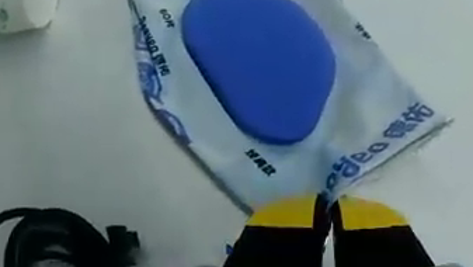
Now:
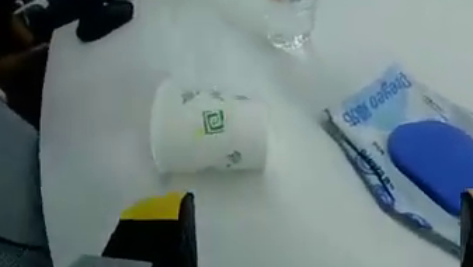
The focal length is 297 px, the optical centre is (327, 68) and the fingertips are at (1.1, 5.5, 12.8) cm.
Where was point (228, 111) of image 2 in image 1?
out of view
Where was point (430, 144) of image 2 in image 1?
[243, 20]
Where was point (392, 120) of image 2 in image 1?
out of view
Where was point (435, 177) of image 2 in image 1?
[233, 70]
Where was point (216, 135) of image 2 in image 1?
out of view
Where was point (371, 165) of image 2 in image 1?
[146, 37]
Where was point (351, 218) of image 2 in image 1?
[105, 101]
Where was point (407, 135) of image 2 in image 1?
[213, 5]
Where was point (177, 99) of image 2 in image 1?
out of view
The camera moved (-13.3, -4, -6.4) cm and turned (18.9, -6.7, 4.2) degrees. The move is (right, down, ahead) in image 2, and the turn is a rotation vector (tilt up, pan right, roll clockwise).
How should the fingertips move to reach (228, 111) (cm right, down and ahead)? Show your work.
Match in image 1: out of view, so can't triangulate
Depth ≈ 19.7 cm
Right of the camera ≈ -6.9 cm
Down from the camera ≈ 3.0 cm
From the fingertips = (right, down, depth) − fingertips = (-6.9, 3.0, 19.7) − (1.1, 5.5, 12.8) = (-8.0, -2.5, 6.9) cm
Between the fingers? no
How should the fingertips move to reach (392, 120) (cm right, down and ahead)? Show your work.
Match in image 1: out of view, so can't triangulate
Depth ≈ 27.1 cm
Right of the camera ≈ 6.1 cm
Down from the camera ≈ 4.8 cm
From the fingertips = (right, down, depth) − fingertips = (6.1, 4.8, 27.1) − (1.1, 5.5, 12.8) = (5.0, -0.7, 14.3) cm
Between the fingers? no
